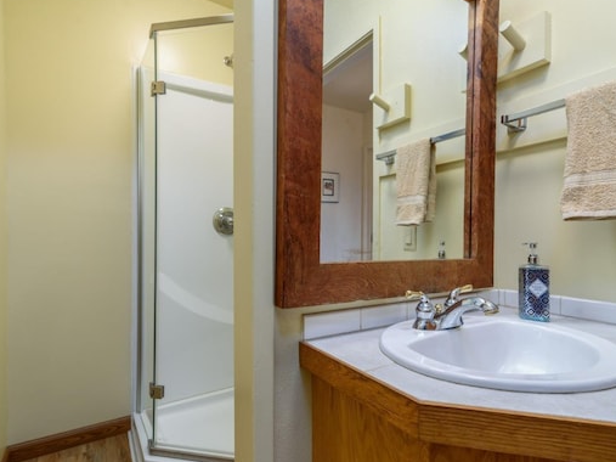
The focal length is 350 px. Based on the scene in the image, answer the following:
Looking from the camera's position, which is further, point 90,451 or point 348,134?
point 90,451

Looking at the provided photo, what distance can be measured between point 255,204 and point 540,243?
0.89 meters

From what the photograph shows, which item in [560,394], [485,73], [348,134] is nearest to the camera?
[560,394]

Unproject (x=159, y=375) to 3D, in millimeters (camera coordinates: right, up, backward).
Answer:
(-728, -712, -1751)

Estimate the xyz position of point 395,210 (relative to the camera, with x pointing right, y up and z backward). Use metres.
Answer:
(0.26, 0.06, -1.03)

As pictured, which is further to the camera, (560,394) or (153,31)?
(153,31)

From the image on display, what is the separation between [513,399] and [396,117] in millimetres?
820

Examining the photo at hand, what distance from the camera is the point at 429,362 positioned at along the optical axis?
0.59m

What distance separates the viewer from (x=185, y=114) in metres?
1.84

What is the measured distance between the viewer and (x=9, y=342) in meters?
1.55

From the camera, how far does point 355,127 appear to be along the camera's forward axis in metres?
0.96

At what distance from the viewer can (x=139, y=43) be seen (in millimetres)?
1832

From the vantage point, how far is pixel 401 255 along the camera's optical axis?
0.97m

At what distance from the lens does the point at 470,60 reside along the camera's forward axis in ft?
3.68

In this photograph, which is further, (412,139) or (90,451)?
(90,451)

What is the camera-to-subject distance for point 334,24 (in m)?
0.86

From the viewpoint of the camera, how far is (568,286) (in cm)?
100

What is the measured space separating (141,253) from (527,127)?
5.65ft

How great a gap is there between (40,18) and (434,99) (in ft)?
5.69

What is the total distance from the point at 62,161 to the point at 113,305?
2.32ft

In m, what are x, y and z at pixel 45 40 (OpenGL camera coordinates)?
(-1.16, 0.84, -1.64)

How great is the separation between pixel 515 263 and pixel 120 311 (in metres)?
1.74

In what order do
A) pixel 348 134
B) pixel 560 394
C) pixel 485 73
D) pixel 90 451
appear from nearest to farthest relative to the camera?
pixel 560 394
pixel 348 134
pixel 485 73
pixel 90 451
